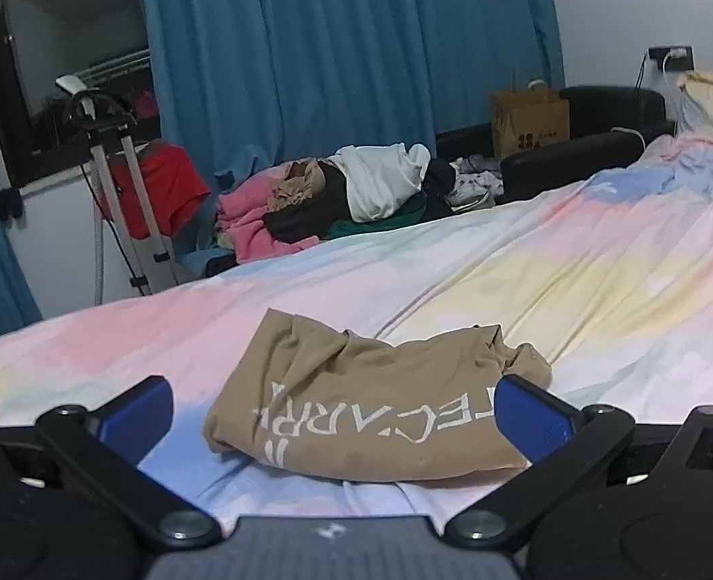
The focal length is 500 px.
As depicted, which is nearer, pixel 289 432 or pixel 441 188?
pixel 289 432

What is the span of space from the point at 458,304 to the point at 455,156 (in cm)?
133.5

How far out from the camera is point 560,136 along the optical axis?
160.1 cm

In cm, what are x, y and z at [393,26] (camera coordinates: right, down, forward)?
(14.4, -96.4, 166.0)

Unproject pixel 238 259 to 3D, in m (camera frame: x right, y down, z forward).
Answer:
(-0.355, -0.089, 1.472)

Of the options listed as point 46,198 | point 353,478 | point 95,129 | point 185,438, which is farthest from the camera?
point 46,198

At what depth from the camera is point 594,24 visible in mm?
1524

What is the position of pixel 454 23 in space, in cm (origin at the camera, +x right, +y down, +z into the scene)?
(38.0, -100.1, 168.0)

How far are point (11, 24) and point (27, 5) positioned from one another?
109 mm

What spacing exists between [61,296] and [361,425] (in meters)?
1.83

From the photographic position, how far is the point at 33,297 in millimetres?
1744

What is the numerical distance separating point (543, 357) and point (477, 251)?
0.879ft

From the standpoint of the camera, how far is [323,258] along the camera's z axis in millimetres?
813

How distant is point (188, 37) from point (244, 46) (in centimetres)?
20.5

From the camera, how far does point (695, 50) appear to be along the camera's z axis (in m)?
1.12

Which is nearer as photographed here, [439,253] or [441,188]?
[439,253]

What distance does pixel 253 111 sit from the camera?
1665mm

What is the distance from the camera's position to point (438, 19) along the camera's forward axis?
166.4cm

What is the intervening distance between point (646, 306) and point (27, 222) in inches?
79.67

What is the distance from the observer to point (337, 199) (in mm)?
1380

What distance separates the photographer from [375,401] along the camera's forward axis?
41.8 centimetres

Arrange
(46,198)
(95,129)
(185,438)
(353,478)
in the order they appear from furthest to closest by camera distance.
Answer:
(46,198), (95,129), (185,438), (353,478)
